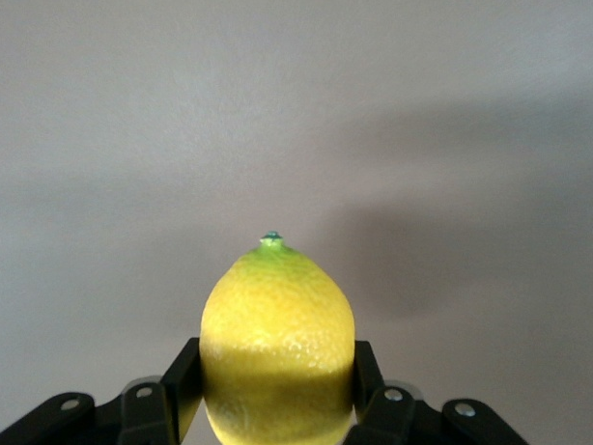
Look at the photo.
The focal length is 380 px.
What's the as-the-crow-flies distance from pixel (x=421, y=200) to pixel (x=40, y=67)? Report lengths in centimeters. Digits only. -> 27.9
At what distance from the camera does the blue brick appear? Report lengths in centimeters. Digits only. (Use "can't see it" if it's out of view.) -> can't see it
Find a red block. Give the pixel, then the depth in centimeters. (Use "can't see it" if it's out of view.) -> can't see it
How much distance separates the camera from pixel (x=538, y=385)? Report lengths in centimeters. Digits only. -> 27.8
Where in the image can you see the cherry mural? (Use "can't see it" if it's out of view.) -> can't see it
